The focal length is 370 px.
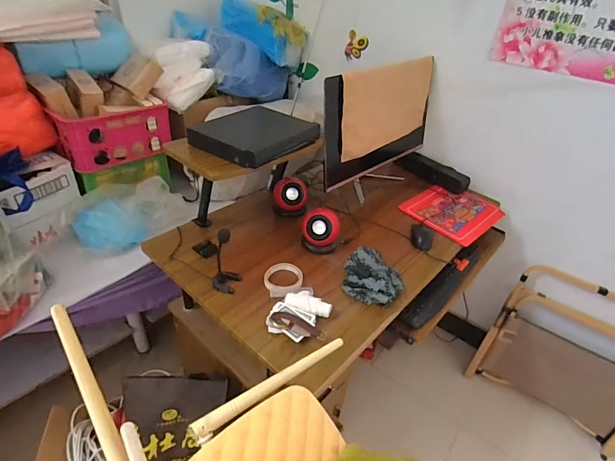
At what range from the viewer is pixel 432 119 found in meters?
1.386

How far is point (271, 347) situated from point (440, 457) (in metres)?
1.095

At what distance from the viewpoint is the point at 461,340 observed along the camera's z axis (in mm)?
1644

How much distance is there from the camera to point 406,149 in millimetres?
1415

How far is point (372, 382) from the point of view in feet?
5.302

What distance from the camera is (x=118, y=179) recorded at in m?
1.286

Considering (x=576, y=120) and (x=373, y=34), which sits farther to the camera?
(x=373, y=34)

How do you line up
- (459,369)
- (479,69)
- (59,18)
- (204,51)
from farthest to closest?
1. (459,369)
2. (204,51)
3. (479,69)
4. (59,18)

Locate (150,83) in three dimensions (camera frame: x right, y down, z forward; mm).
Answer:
(-523, -494, 1275)

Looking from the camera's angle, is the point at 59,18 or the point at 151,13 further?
the point at 151,13

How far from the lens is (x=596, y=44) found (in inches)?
40.48

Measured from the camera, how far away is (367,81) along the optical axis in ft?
3.523

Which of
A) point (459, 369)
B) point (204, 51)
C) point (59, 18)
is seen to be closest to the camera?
point (59, 18)

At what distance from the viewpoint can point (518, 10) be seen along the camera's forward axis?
109.1 centimetres

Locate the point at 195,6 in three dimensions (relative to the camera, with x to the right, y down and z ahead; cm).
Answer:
(-46.5, -93.7, 158.7)

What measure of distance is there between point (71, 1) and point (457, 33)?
117.1 cm

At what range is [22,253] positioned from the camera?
3.345 feet

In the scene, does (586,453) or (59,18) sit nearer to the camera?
(59,18)

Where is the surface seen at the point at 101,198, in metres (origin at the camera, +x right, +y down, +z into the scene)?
(-0.686, -0.108, 1.278)

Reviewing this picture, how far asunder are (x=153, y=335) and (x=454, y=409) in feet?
4.183

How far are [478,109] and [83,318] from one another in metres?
1.439

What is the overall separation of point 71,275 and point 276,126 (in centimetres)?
91.9

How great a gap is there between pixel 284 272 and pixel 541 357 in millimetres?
1078
